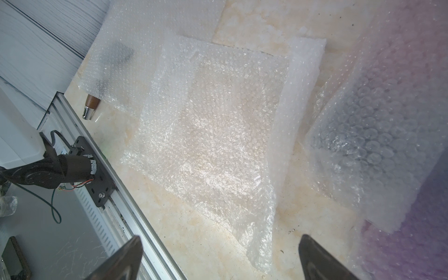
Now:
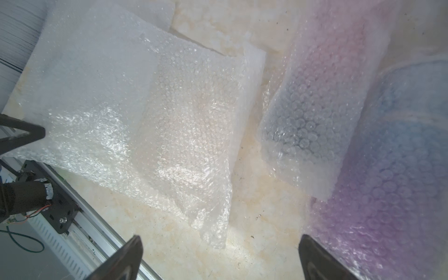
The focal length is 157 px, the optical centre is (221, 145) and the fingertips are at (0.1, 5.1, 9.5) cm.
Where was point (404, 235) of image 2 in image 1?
out of view
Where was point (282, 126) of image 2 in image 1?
[344, 134]
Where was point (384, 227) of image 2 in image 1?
out of view
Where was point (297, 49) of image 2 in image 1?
[373, 45]
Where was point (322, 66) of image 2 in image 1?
[410, 67]
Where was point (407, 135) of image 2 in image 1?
out of view
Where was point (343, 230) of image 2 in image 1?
[414, 275]
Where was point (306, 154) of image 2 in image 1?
[374, 172]
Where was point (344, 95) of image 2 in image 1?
[438, 105]
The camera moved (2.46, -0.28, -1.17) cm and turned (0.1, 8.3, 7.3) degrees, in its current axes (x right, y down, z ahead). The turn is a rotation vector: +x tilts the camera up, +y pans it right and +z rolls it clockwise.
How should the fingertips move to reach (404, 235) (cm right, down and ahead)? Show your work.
Match in image 1: out of view, so can't triangulate
Depth ≈ 14.1 cm
Right of the camera ≈ 16.5 cm
Down from the camera ≈ 7.5 cm
From the fingertips = (right, down, depth) - fingertips = (16.5, 7.5, 14.1) - (0.1, 5.1, 9.5) = (16.4, 2.4, 4.6) cm
Would closing now pinch that exact spot? no
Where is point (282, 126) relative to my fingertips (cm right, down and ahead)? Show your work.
Match in image 1: (344, 134)
Lens distortion: small
Corrected for the turn = (344, 134) rotated by (-0.1, -8.3, -7.3) degrees = (309, 123)
Shift in x = 309 - 282 = 27 px
Pixels from centre = 309 - 221 = 88 px
Depth = (focal length · move right - pixels from centre · move ahead) / shift = (157 · 2.46 - 88 · (-1.17)) / 27 = (386.22 - (-102.96)) / 27 = 489.18 / 27 = 18.1 cm
Right of the camera = (x - centre x) · depth / focal length = (282 - 221) · 18.1 / 157 = 7.0 cm
Down from the camera = (y - centre y) · depth / focal length = (126 - 145) · 18.1 / 157 = -2.2 cm
From the fingertips = (right, down, depth) - fingertips = (7.0, -2.2, 18.1) - (0.1, 5.1, 9.5) = (6.9, -7.3, 8.6) cm
Would closing now pinch that exact spot? no
